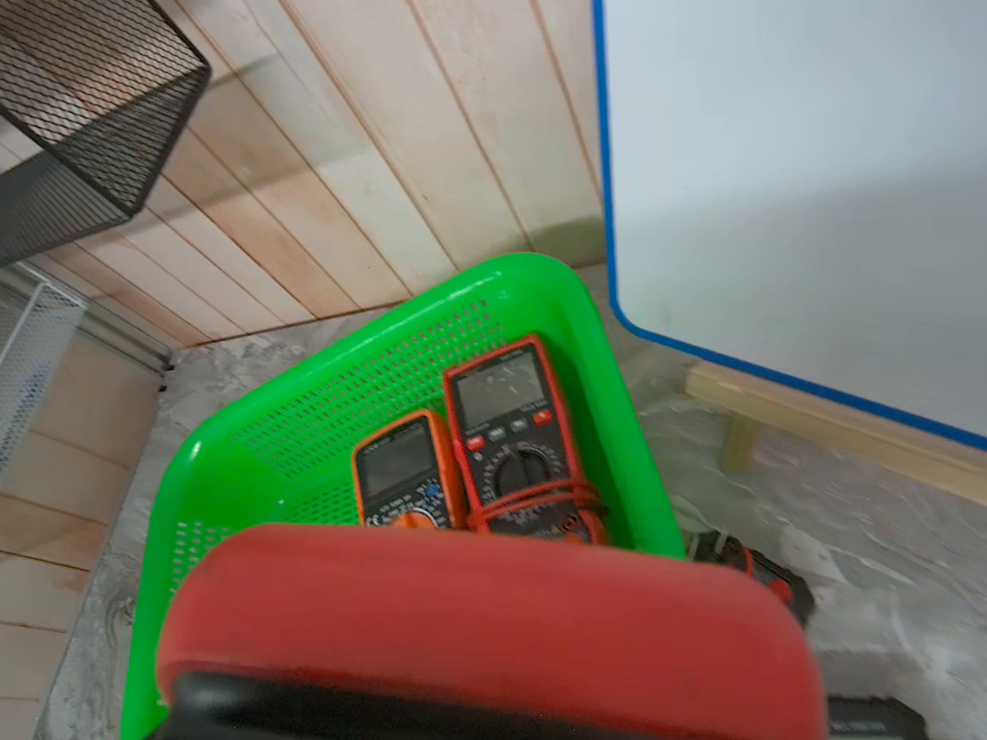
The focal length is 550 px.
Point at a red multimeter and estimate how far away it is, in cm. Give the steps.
Position in the image: (528, 490)
Endpoints: (462, 477), (572, 437)
Span in the image = √((572 - 462)² + (477 - 437)²) = 117 px
Real span ≈ 7.6 cm
Depth = focal length × real span / span in the image = 550 × 7.6 / 117 = 35.7 cm
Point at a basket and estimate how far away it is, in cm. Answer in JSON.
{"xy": [262, 466], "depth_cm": 48.0}
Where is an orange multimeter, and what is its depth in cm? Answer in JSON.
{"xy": [403, 462], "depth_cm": 41.2}
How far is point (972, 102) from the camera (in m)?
0.169
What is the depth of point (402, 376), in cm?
42.3
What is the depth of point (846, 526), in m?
0.306
